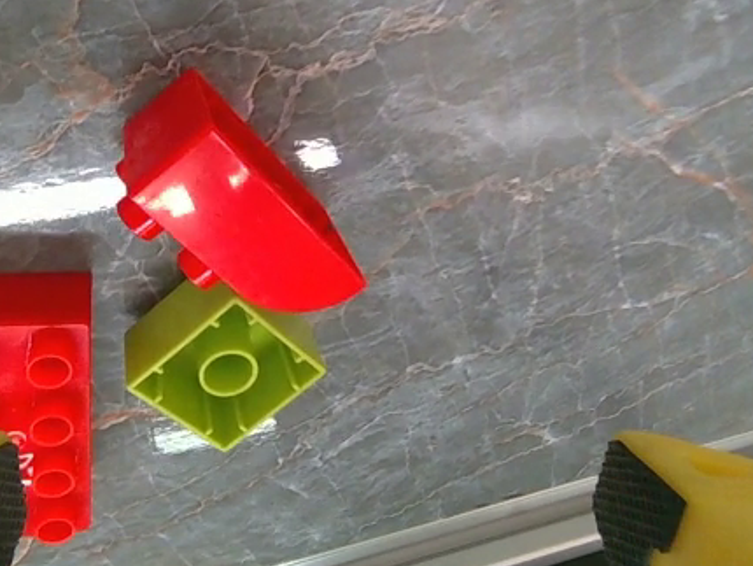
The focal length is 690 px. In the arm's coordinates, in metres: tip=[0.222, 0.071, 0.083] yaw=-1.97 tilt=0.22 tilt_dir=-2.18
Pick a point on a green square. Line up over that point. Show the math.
Green square: pixel (216, 360)
Where the gripper would land: (260, 288)
Offset right in the image ≈ -0.008 m
Offset up in the image ≈ -0.029 m
Image right, in the arm's axes = (cos(yaw), sin(yaw)) = (cos(-1.97), sin(-1.97)) = (-0.389, -0.921)
Image up, in the arm's axes = (-sin(yaw), cos(yaw)) = (0.921, -0.389)
Move = offset right * image right + offset up * image up = -0.008 * (-0.389, -0.921) + (-0.029) * (0.921, -0.389) = (-0.024, 0.019) m
New position = tip + move = (0.222, 0.071) + (-0.024, 0.019) = (0.198, 0.090) m
Length of the move = sqrt((-0.024)^2 + 0.019^2) = 0.031 m
Lined up before the move (within 0.02 m)? 0.031 >= 0.02, so no
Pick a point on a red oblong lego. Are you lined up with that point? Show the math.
Red oblong lego: pixel (204, 179)
Where the gripper would land: (260, 288)
Offset right in the image ≈ -0.009 m
Offset up in the image ≈ 0.024 m
Image right, in the arm's axes = (cos(yaw), sin(yaw)) = (cos(-1.97), sin(-1.97)) = (-0.389, -0.921)
Image up, in the arm's axes = (-sin(yaw), cos(yaw)) = (0.921, -0.389)
Move = offset right * image right + offset up * image up = -0.009 * (-0.389, -0.921) + 0.024 * (0.921, -0.389) = (0.026, -0.001) m
New position = tip + move = (0.222, 0.071) + (0.026, -0.001) = (0.248, 0.070) m
Length of the move = sqrt(0.026^2 + (-0.001)^2) = 0.026 m
Lined up (within 0.02 m)? 0.026 >= 0.02, so no
